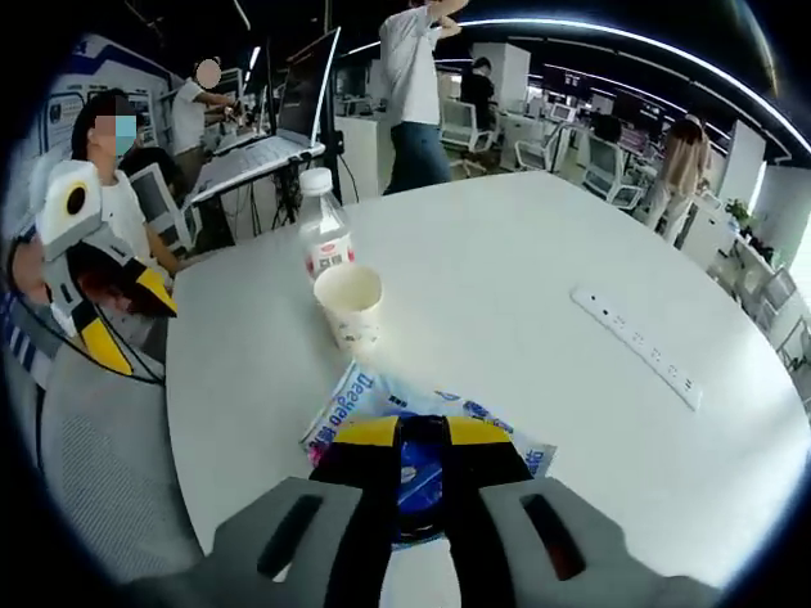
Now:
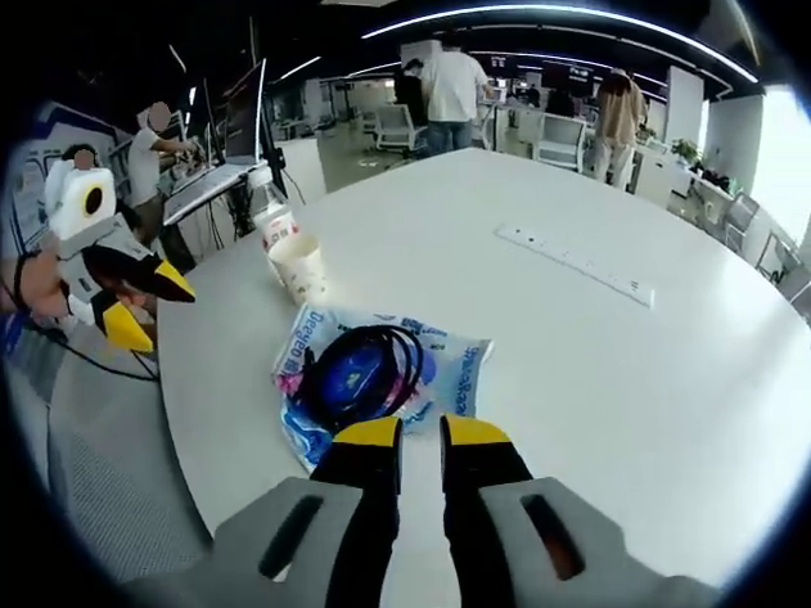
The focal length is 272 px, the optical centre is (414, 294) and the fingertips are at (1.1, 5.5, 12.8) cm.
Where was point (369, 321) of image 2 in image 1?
[428, 400]
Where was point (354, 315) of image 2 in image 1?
[410, 387]
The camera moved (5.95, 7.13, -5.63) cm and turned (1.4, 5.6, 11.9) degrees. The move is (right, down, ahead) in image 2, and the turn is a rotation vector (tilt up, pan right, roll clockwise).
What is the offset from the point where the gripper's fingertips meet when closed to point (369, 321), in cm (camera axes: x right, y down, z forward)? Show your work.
In image 1: (428, 400)
Lens distortion: small
Corrected for the turn = (428, 400) rotated by (-1.4, -5.6, -11.9) degrees = (424, 405)
Parallax in y = 405 - 321 = 84 px
Pixels from centre = 405 - 294 = 111 px
Depth = (focal length * move down - pixels from centre * move ahead) / parallax = (272 * 7.13 - 111 * (-5.63)) / 84 = (1939.36 - (-624.93)) / 84 = 2564.29 / 84 = 30.5 cm
Right of the camera = (x - centre x) * depth / focal length = (369 - 414) * 30.5 / 272 = -5.0 cm
Down from the camera = (y - centre y) * depth / focal length = (321 - 294) * 30.5 / 272 = 3.0 cm
Offset = (right, down, depth) - fingertips = (-5.0, 3.0, 30.5) - (1.1, 5.5, 12.8) = (-6.1, -2.5, 17.7) cm
Would closing now pinch that exact spot? no
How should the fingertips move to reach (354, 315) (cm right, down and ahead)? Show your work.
In image 1: (410, 387)
Lens distortion: small
Corrected for the turn = (410, 387) rotated by (-1.4, -5.6, -11.9) degrees = (404, 396)
Parallax in y = 396 - 315 = 81 px
Pixels from centre = 396 - 294 = 102 px
Depth = (focal length * move down - pixels from centre * move ahead) / parallax = (272 * 7.13 - 102 * (-5.63)) / 81 = (1939.36 - (-574.26)) / 81 = 2513.62 / 81 = 31.0 cm
Right of the camera: about -7.0 cm
Down from the camera: about 2.4 cm
Offset = (right, down, depth) - fingertips = (-7.0, 2.4, 31.0) - (1.1, 5.5, 12.8) = (-8.1, -3.1, 18.2) cm
Would closing now pinch that exact spot? no
